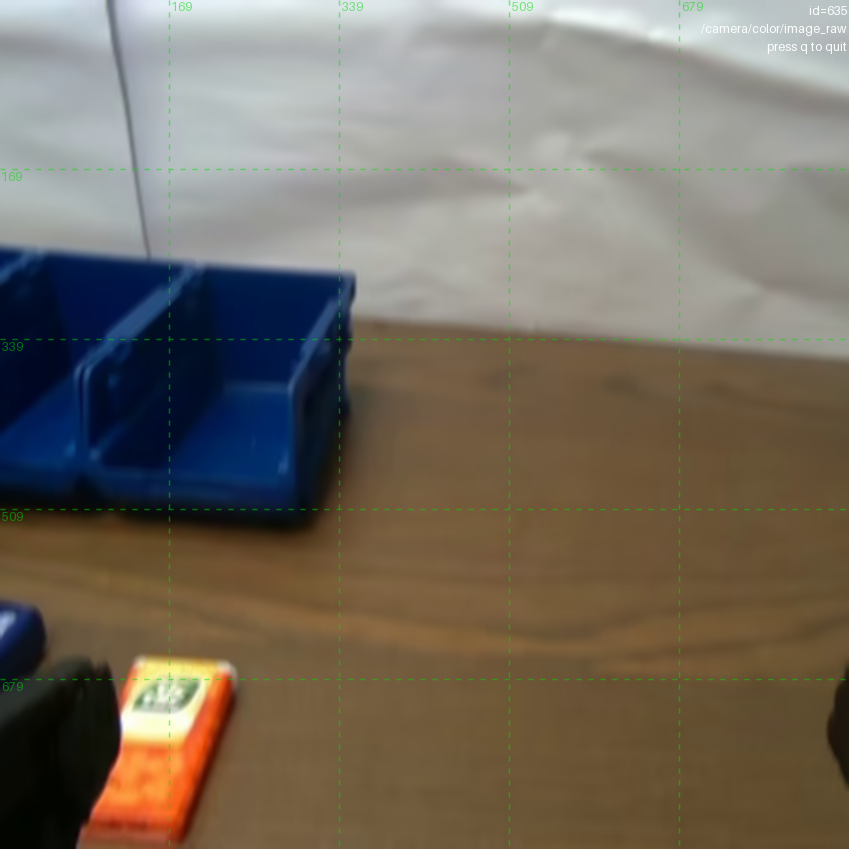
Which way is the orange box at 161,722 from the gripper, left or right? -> Left
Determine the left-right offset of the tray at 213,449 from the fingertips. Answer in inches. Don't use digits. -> Six inches to the left
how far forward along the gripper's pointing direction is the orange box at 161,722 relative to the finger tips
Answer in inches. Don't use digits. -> Four inches
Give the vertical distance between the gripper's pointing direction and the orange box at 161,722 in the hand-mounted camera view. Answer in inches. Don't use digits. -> Five inches down
